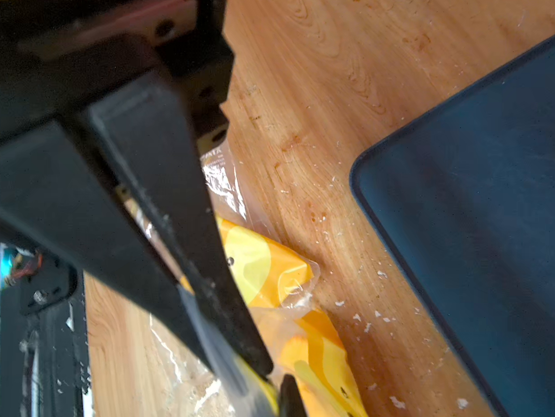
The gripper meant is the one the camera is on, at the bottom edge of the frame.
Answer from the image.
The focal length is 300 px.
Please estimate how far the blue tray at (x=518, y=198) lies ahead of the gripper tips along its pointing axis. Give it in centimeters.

17.5

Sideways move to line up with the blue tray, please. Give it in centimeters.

right by 20.2

